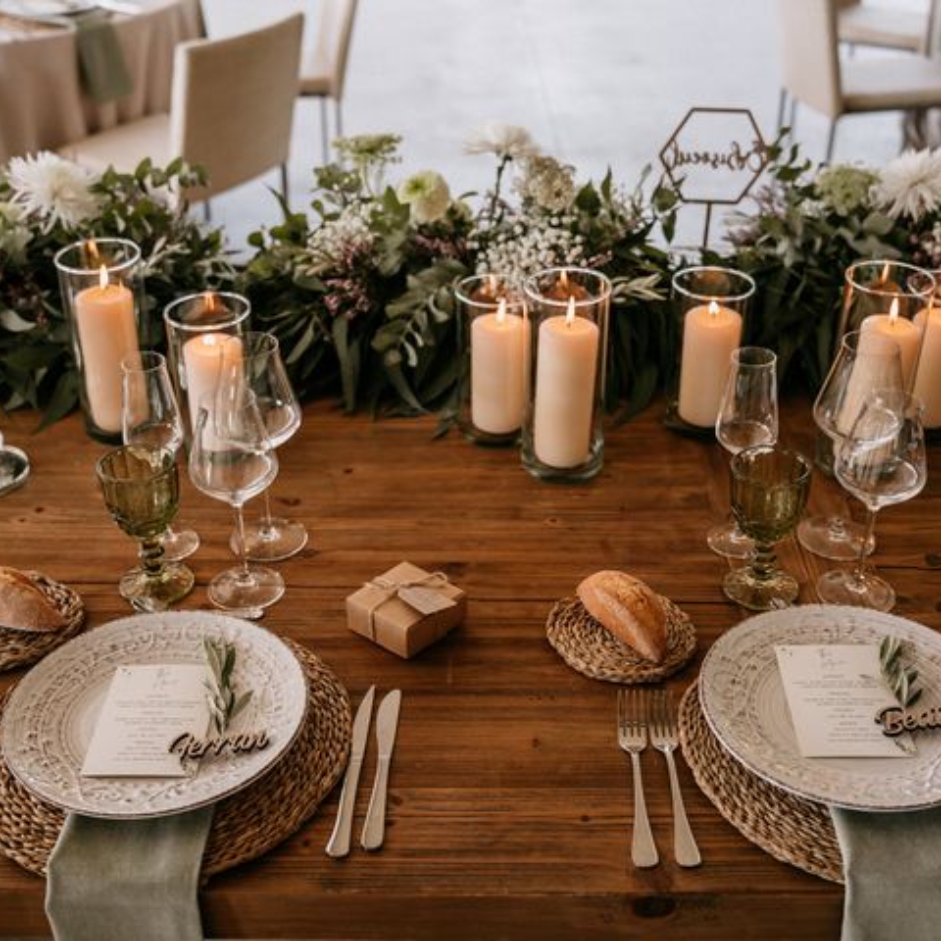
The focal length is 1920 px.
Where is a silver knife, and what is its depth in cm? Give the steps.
Position in the image: (351, 779)
Edges: (336, 857), (369, 687)
Size in the image = sqrt((369 - 336)^2 + (857 - 687)^2) = 173 px
Physical size ≈ 14.6 cm
Depth = focal length * physical size / size in the image = 1920 * 14.6 / 173 = 162.0 cm
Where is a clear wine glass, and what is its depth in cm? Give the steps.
Position in the image: (236, 481)
Edges: (226, 349), (247, 616)
Size in the image = sqrt((247 - 226)^2 + (616 - 349)^2) = 268 px
Physical size ≈ 25.8 cm
Depth = focal length * physical size / size in the image = 1920 * 25.8 / 268 = 184.8 cm
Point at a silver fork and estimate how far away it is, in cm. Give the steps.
Position in the image: (634, 749)
Edges: (630, 691), (645, 867)
Size in the image = sqrt((645 - 630)^2 + (867 - 691)^2) = 177 px
Physical size ≈ 15.7 cm
Depth = focal length * physical size / size in the image = 1920 * 15.7 / 177 = 170.3 cm
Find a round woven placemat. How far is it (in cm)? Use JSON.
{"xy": [234, 814], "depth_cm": 162.6}
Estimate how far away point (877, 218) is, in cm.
231.6
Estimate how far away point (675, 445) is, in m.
2.200
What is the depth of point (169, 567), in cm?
194.5
